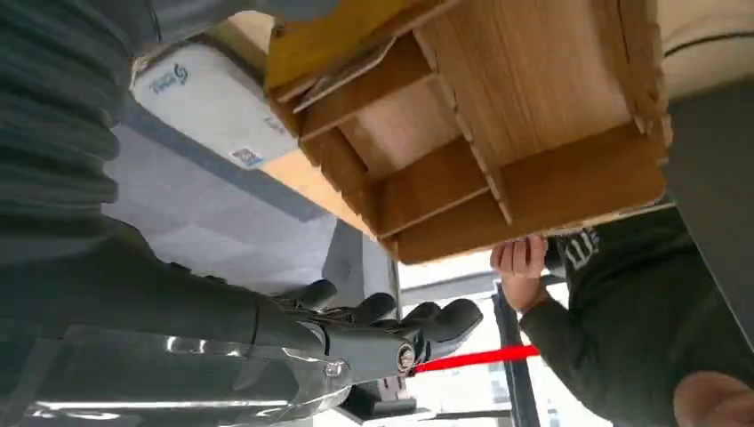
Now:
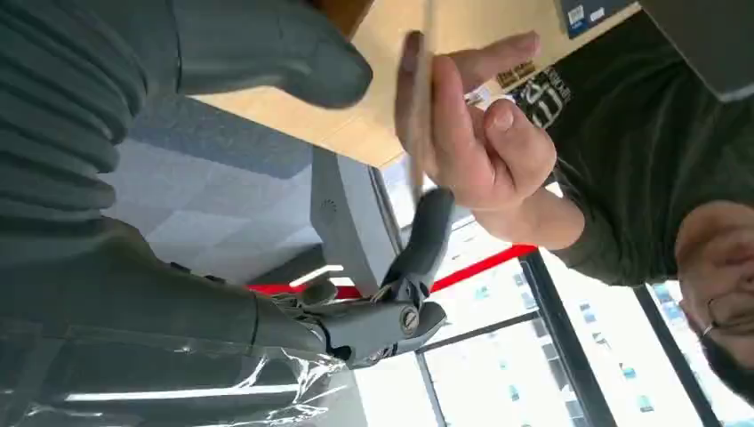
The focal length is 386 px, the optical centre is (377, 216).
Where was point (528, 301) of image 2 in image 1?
[503, 397]
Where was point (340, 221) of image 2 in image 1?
[352, 284]
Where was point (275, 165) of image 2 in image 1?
[298, 207]
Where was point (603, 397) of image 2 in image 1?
out of view
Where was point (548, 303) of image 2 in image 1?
[522, 407]
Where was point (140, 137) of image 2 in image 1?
[186, 154]
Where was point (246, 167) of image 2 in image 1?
[271, 203]
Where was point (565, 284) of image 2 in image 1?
[542, 389]
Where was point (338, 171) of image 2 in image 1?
[361, 235]
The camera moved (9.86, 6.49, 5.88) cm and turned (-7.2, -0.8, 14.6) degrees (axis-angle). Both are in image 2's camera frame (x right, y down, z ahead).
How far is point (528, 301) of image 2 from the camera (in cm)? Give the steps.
Match in image 1: (503, 397)
Lens distortion: small
Corrected for the turn = (503, 397) rotated by (7.2, 0.8, -14.6) degrees = (537, 306)
Disparity in x = 537 - 528 = 9 px, too small to triangulate
Depth: about 305.0 cm
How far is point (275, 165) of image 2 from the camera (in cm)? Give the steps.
Match in image 1: (298, 207)
Lens distortion: small
Corrected for the turn = (298, 207) rotated by (7.2, 0.8, -14.6) degrees = (297, 178)
Disparity in x = 297 - 275 = 22 px
Pixels from centre = 297 - 377 = -80 px
Depth = (focal length * move right - pixels from centre * move ahead) / disparity = (386 * 9.86 - (-80) * 5.88) / 22 = (3805.96 - (-470.4)) / 22 = 4276.36 / 22 = 194.4 cm
